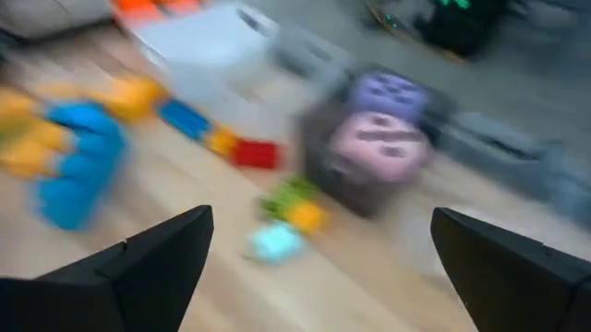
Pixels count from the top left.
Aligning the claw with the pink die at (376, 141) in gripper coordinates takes 7.3 centimeters to the right and 2.9 centimeters down.
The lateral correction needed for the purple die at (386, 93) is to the right.
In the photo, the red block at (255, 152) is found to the left of the gripper.
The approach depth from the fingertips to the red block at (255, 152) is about 26.6 centimeters.
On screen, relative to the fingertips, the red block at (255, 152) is higher.
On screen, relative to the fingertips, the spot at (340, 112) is higher.
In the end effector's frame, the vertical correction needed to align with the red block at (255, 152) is 6.1 centimeters down.
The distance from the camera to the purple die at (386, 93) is 37.6 centimeters.
